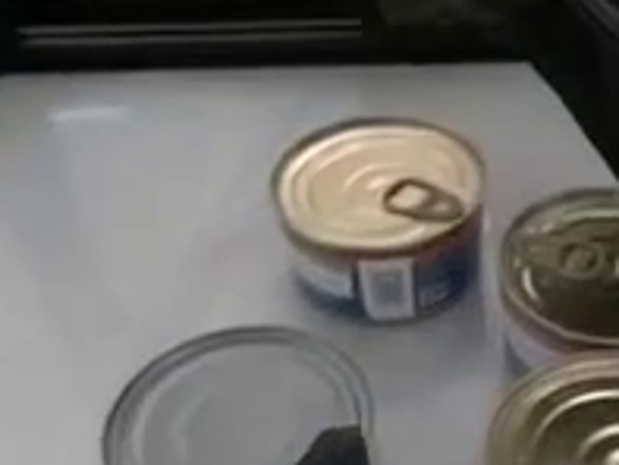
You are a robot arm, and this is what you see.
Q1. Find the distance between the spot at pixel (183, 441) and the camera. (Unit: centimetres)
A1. ~33.5 cm.

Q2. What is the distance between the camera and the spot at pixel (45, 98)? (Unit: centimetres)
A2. ~57.1 cm.

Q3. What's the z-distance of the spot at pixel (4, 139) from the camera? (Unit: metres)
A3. ~0.543 m.

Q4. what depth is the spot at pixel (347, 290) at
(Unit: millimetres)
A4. ~400 mm.

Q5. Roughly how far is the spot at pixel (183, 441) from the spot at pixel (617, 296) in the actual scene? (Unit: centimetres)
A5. ~15.4 cm.

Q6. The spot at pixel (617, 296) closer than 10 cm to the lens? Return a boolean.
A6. False

